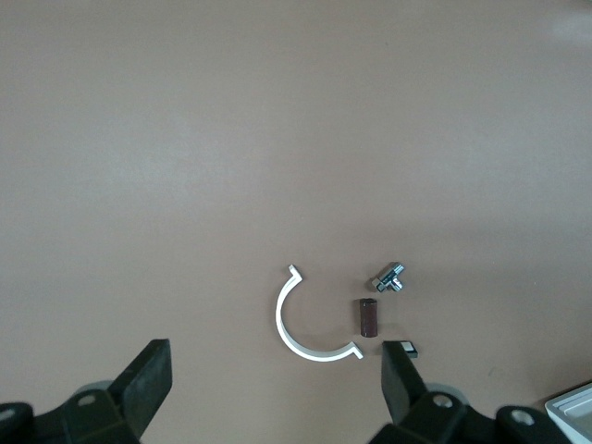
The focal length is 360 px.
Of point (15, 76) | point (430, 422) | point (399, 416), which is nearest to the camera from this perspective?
point (430, 422)

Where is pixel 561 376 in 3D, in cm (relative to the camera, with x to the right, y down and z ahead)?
(48.1, 27.4, 65.0)

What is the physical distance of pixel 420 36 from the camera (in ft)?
1.927

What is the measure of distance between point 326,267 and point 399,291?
0.441 ft

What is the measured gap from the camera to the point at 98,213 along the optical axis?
60.6 cm

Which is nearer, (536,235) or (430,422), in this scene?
(430,422)

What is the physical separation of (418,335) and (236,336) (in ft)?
1.061

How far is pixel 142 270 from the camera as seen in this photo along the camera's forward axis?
61.6 cm

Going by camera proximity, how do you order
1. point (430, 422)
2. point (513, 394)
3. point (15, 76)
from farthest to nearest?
point (513, 394), point (15, 76), point (430, 422)

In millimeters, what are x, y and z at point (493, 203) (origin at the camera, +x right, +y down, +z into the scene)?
(336, -40, 616)

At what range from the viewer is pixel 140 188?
60.3cm

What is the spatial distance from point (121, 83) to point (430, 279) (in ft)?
2.030

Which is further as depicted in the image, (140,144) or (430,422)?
(140,144)

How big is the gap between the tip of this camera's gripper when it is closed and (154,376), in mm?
54

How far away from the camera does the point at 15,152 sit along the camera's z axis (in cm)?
59.3

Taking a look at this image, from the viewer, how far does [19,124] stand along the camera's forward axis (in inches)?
23.18

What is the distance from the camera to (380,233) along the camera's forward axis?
61.8 centimetres

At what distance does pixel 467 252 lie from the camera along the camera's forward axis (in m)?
0.623

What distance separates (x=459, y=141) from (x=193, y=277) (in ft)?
1.675

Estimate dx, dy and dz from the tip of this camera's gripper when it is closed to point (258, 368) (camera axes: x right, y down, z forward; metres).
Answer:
(-0.062, 0.192, 0.472)

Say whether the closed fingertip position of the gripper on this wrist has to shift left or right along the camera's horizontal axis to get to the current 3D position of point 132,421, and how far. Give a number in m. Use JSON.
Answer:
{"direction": "left", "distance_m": 0.047}

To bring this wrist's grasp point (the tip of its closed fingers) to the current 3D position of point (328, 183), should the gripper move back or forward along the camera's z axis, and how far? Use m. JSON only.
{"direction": "forward", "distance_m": 0.444}

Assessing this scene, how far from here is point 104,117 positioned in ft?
1.936

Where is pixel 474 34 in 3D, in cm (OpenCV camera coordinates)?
(29.2, -31.7, 58.9)

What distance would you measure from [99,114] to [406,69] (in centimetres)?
51.5

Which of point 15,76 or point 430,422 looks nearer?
point 430,422

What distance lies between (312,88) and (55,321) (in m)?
0.599
